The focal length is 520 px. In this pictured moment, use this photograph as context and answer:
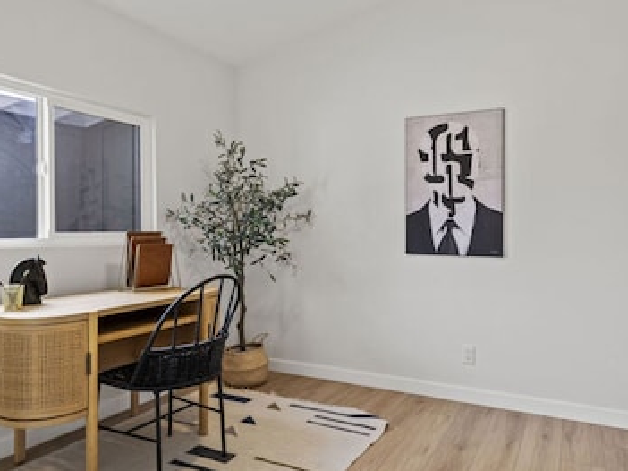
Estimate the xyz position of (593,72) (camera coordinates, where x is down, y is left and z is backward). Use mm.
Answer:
(-936, -1599, -2987)

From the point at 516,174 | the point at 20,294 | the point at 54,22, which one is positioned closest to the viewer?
the point at 20,294

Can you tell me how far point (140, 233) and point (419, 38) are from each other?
221cm

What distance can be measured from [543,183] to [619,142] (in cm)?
45

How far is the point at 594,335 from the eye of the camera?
9.95 feet

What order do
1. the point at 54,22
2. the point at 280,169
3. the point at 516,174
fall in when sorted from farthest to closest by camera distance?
1. the point at 280,169
2. the point at 516,174
3. the point at 54,22

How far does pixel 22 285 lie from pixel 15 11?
1363 mm

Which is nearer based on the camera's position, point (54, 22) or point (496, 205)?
point (54, 22)

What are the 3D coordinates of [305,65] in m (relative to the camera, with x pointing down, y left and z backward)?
(-1.28, 0.07, -3.87)

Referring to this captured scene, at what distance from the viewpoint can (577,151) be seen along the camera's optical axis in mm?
3042

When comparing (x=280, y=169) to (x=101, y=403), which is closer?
(x=101, y=403)

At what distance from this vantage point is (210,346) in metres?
2.45

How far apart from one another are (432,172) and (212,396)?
81.2 inches

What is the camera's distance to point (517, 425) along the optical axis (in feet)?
9.93

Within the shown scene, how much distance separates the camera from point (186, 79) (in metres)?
3.65

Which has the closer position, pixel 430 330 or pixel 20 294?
pixel 20 294

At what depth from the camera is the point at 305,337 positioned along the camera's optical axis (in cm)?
395

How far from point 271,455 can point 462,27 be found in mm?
2788

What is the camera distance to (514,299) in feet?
10.6

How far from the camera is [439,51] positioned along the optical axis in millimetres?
3401

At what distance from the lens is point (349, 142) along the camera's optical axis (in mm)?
3726

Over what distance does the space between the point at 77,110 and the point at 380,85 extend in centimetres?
196

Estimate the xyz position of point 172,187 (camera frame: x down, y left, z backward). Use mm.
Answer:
(-336, 978, -3563)
